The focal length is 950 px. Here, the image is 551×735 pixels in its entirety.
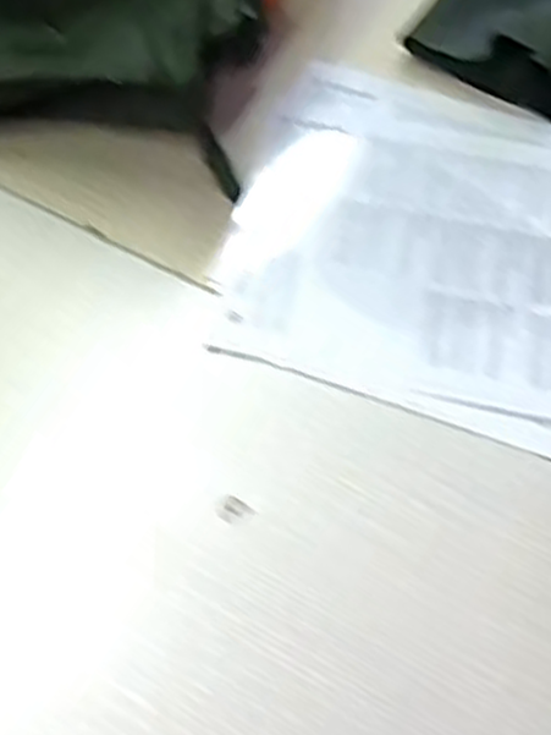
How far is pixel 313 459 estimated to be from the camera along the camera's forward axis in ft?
1.75

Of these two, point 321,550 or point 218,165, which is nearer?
point 321,550

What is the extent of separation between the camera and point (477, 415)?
1.827ft

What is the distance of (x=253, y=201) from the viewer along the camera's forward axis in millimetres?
619

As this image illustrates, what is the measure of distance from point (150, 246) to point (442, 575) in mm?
264

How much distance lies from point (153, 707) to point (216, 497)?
110 millimetres

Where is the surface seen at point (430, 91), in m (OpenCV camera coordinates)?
(0.113, -0.201, 0.687)

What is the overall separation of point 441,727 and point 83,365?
272 millimetres

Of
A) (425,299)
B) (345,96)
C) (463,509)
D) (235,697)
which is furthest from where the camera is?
(345,96)

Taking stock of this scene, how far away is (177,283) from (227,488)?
0.451ft

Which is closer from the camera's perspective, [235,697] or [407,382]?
[235,697]

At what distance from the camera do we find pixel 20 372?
1.811 feet

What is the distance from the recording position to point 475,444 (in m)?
0.55

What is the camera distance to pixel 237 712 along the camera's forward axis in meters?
0.47

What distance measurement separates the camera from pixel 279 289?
1.921ft

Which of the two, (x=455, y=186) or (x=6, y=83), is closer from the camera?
(x=6, y=83)

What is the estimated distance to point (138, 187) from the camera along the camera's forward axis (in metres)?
0.62

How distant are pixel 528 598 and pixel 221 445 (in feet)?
0.59

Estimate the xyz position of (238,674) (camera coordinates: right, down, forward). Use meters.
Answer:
(-0.018, 0.148, 0.476)

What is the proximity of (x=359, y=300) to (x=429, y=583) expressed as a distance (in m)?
0.18

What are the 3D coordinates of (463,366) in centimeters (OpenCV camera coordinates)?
(11.1, -0.1, 57.3)

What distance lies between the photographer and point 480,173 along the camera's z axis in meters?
0.64

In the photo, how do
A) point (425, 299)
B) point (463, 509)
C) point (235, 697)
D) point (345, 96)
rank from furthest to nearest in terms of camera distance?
point (345, 96) → point (425, 299) → point (463, 509) → point (235, 697)
